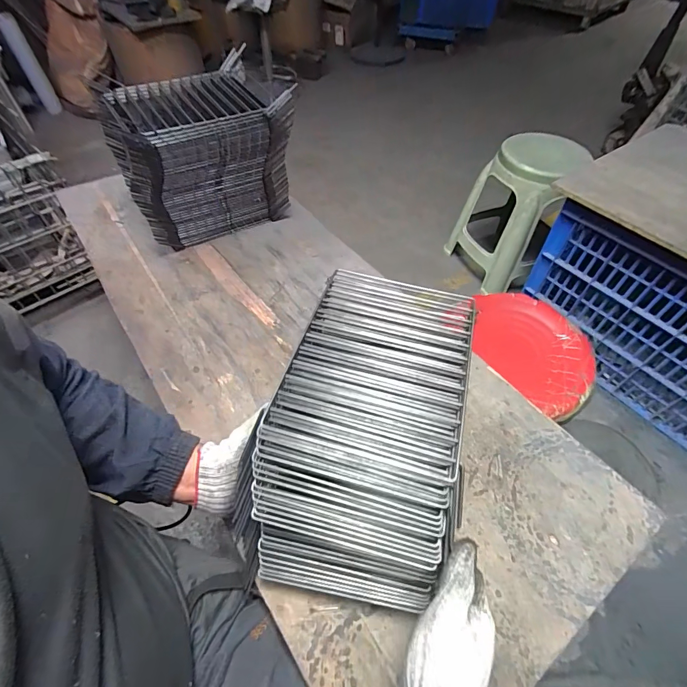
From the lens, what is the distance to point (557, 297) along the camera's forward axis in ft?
3.934

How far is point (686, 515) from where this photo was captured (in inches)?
38.52

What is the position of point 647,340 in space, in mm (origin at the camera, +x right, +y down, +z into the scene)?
(830, -8, 1047)

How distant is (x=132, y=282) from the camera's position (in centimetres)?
73.5

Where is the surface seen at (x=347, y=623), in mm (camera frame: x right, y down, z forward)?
(4, 310, 424)

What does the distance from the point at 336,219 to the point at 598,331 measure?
1.112 meters

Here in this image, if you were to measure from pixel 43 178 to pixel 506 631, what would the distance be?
1516 mm

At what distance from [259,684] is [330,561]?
13.2cm

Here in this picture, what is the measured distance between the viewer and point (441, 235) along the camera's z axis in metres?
1.641

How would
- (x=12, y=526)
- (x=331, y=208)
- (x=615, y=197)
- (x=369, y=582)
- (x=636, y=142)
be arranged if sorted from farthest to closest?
(x=331, y=208), (x=636, y=142), (x=615, y=197), (x=369, y=582), (x=12, y=526)

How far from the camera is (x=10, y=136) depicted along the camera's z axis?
127.5cm

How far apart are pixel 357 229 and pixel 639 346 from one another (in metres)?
1.128

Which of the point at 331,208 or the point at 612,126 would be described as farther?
the point at 612,126

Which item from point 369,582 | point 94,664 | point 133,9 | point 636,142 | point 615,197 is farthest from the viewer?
point 133,9

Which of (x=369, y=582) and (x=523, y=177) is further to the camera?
(x=523, y=177)

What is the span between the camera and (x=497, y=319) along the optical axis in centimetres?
88.1

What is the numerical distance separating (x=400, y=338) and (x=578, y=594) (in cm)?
35.9

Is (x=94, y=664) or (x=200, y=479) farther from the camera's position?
(x=200, y=479)

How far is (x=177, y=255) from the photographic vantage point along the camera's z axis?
2.611ft

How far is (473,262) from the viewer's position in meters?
1.536

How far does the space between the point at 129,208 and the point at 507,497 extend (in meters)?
0.938

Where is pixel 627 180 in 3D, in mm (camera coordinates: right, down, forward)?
(787, -450, 1060)

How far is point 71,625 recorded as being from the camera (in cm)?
24.2
